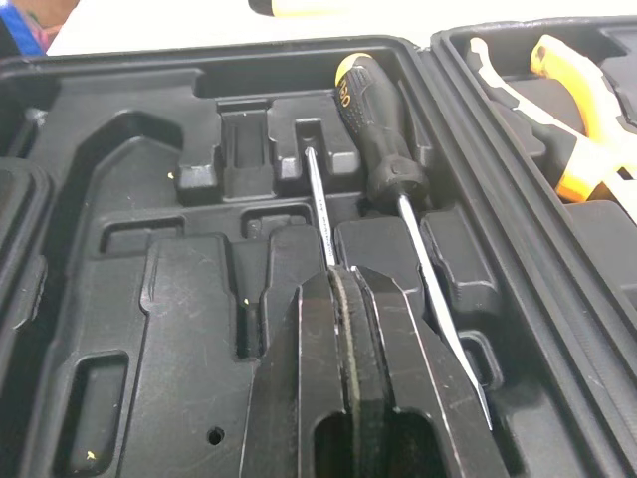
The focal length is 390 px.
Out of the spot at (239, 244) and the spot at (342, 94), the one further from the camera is the spot at (342, 94).
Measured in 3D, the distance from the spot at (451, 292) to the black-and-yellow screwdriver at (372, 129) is 7 cm.
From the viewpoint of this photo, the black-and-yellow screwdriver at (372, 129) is 14 cm away.
